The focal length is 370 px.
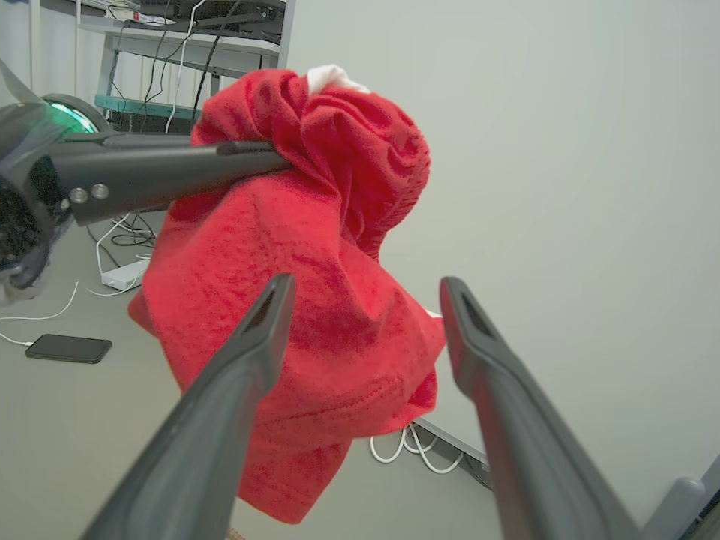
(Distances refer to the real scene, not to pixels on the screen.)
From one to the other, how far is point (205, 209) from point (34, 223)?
1.92 inches

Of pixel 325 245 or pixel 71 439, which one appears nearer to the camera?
pixel 325 245

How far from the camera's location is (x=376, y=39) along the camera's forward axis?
674 millimetres

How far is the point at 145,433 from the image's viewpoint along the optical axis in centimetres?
71.1

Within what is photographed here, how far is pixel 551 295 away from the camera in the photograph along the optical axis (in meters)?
0.60

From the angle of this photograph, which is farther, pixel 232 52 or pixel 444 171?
pixel 232 52

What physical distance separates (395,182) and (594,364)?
2.015 feet

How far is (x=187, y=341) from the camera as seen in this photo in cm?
11.4

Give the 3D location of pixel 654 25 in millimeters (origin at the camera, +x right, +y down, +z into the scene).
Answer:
(398, -332, 461)

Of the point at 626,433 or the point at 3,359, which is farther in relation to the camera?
the point at 3,359

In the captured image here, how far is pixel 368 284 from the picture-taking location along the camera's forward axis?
132 mm

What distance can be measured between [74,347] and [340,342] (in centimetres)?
103.6

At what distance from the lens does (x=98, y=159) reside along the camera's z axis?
0.11 m

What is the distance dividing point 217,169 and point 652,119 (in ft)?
1.99

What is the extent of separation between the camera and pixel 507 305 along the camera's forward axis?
645 millimetres

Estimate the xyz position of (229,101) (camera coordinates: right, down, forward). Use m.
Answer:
(-0.047, -0.061, 0.132)

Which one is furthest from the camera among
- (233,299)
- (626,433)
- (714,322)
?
(626,433)

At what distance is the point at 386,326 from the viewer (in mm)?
132

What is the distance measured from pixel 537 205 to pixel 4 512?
0.95 m

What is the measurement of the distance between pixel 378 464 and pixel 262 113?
2.546 feet

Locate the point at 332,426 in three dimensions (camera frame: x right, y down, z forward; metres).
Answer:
(-0.009, 0.051, 0.120)

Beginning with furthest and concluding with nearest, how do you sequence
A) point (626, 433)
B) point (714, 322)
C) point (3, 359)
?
point (3, 359) → point (626, 433) → point (714, 322)

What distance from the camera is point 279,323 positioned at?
0.09 meters
